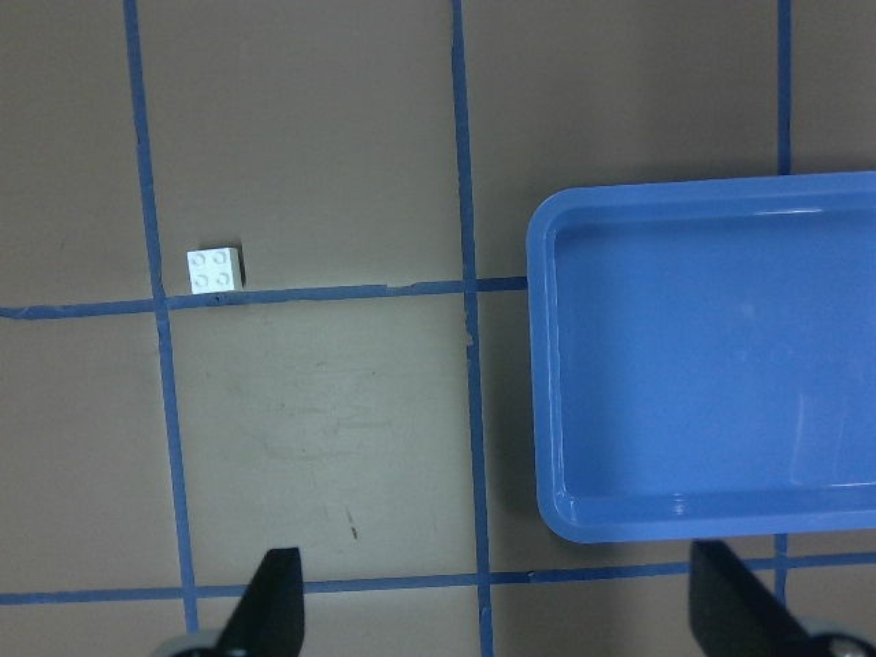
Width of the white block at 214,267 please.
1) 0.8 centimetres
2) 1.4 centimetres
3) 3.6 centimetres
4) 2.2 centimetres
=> 3) 3.6 centimetres
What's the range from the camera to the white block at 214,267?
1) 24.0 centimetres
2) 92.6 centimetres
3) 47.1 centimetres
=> 3) 47.1 centimetres
